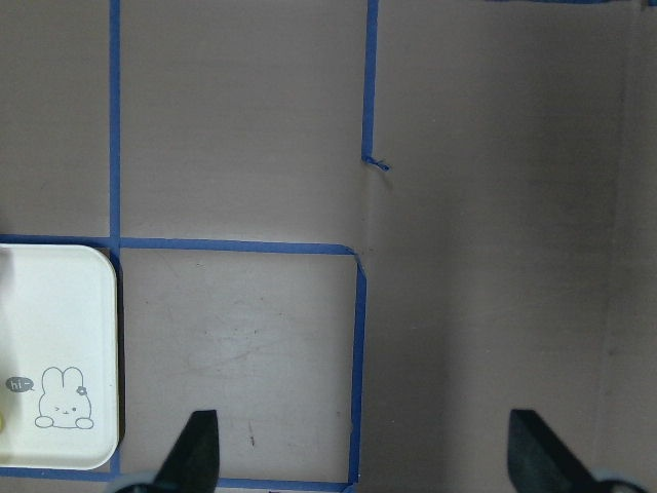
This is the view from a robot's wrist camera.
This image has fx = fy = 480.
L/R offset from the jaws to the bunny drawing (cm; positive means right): -28.1
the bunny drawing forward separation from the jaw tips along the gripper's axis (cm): 30.0
